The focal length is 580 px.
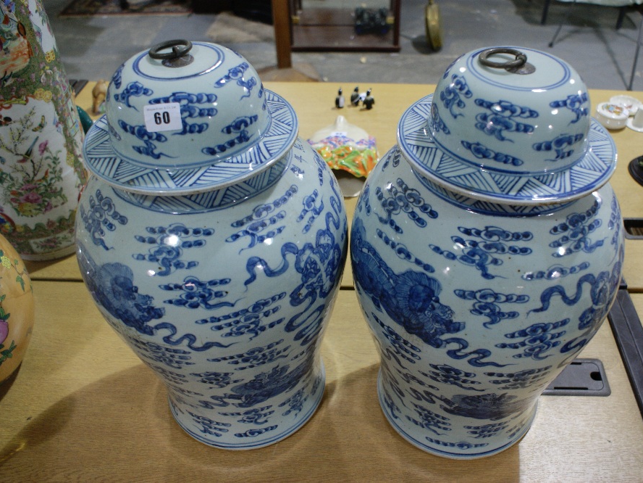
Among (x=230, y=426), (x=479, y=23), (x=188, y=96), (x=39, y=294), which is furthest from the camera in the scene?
(x=479, y=23)

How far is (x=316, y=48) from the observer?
3508 millimetres

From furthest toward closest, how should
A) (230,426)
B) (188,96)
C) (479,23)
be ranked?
(479,23)
(230,426)
(188,96)

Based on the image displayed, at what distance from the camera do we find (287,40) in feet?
9.23

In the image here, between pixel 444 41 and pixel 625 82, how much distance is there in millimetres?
1105

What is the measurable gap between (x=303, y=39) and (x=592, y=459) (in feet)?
10.0

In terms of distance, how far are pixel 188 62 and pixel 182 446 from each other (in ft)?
2.38

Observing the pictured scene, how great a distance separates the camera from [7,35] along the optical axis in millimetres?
1153

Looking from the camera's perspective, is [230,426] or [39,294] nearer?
[230,426]

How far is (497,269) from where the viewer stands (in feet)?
2.40

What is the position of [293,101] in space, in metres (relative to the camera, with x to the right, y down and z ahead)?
(-0.10, -0.48, 2.01)

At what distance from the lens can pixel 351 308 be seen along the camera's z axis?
1378 mm

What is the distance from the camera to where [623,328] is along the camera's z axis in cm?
128

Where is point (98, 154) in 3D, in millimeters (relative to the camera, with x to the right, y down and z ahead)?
(-301, -117, 790)

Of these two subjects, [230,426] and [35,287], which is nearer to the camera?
[230,426]

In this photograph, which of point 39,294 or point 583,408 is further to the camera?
point 39,294

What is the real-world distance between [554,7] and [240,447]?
13.3 feet

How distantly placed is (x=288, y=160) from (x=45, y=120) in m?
0.74

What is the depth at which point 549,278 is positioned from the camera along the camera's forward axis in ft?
2.41

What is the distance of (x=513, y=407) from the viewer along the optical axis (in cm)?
97

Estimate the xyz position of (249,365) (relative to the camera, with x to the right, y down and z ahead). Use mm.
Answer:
(-112, 192, 908)

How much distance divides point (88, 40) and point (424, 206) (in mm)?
3680

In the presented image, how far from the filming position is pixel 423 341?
2.71 ft
